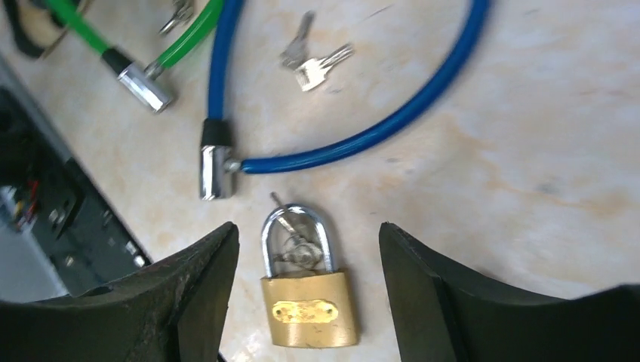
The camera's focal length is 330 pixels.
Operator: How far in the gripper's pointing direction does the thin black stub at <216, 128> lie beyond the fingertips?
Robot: About 4.2 inches, forward only.
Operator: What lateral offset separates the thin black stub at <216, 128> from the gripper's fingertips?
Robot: 2.9 inches left, approximately.
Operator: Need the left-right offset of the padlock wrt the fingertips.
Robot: My estimate is 0.2 inches left.
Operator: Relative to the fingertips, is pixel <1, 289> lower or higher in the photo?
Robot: Pixel <1, 289> is lower in the photo.
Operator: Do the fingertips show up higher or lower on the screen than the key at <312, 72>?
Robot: In the image, the fingertips appear lower than the key at <312, 72>.
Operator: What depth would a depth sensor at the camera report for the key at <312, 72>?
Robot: Around 8.9 inches.
